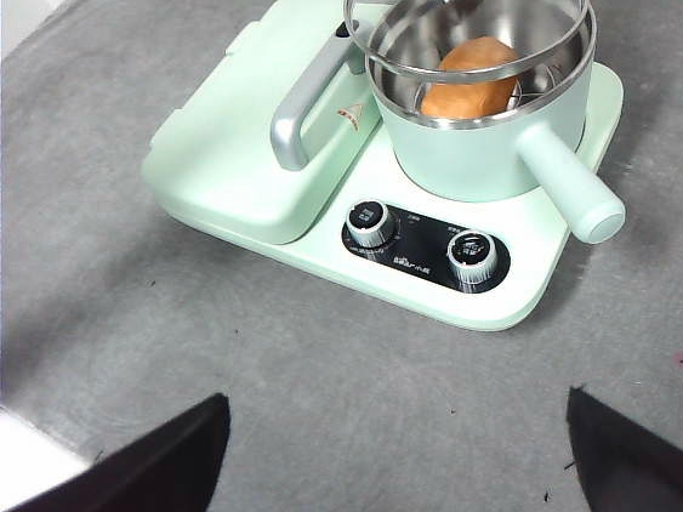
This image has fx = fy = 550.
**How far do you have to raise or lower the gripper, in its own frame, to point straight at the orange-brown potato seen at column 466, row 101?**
up 5.1 cm

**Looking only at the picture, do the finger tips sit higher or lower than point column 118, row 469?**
higher

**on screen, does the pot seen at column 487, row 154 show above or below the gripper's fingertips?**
above

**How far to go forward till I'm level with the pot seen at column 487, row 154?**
26.6 cm

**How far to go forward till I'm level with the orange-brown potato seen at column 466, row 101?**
27.1 cm

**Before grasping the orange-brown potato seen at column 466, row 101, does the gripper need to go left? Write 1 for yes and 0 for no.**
0

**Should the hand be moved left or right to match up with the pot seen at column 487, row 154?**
right

